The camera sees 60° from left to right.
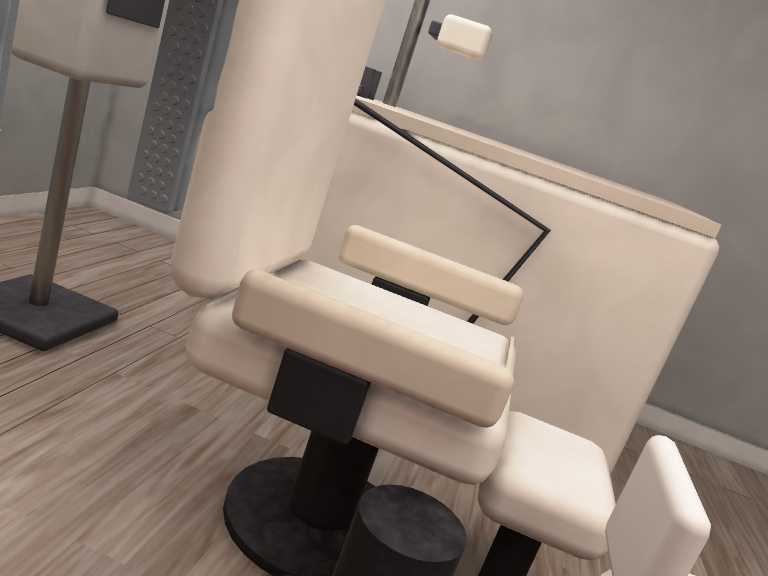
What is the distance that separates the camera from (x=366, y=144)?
100.99 inches

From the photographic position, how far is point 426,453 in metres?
1.458

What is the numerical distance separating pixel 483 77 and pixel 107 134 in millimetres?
2271

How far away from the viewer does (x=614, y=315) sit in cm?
248.9

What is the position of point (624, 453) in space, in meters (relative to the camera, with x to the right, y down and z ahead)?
(1.156, 0.796, 3.189)

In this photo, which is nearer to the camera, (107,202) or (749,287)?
(749,287)

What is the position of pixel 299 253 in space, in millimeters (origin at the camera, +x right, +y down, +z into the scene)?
(-257, -105, 2020)

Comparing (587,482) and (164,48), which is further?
(587,482)

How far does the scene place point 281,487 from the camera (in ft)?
6.573

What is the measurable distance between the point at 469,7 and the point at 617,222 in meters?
1.609

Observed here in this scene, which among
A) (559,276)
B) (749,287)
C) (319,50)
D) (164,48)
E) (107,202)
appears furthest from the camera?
(107,202)

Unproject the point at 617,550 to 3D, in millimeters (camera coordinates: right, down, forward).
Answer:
(427, 480, 1214)

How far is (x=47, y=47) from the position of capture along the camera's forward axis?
2127 mm

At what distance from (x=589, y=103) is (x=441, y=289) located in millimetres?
1777

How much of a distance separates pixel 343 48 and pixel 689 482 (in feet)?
4.155

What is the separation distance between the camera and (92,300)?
9.029 feet

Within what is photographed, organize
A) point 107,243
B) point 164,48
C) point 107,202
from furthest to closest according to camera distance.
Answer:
point 107,202, point 107,243, point 164,48

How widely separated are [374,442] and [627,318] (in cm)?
137.8

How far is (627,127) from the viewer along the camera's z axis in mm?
3356

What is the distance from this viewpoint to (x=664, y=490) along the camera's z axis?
1.107 meters

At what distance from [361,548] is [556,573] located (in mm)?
1059

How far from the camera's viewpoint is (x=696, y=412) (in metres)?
3.576

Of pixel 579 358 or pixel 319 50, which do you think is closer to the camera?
pixel 319 50
